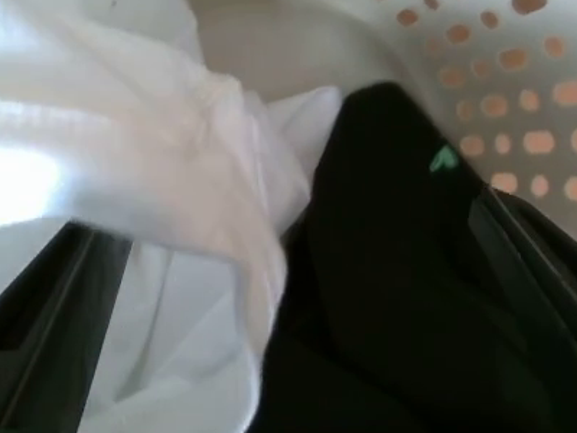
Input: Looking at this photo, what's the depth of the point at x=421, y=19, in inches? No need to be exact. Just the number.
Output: 16
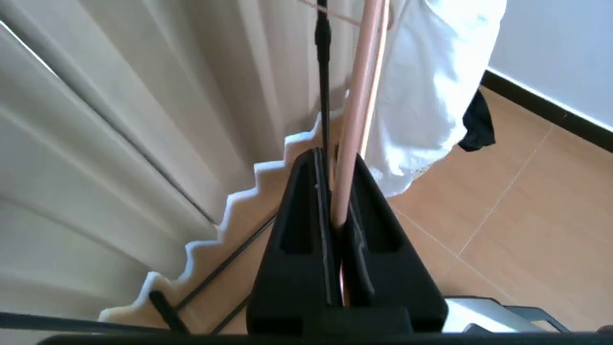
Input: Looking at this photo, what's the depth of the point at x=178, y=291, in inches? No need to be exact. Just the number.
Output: 48
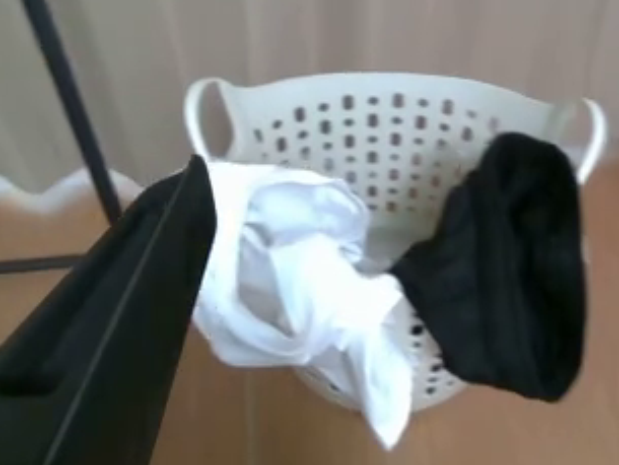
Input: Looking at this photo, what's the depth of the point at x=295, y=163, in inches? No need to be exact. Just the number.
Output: 37
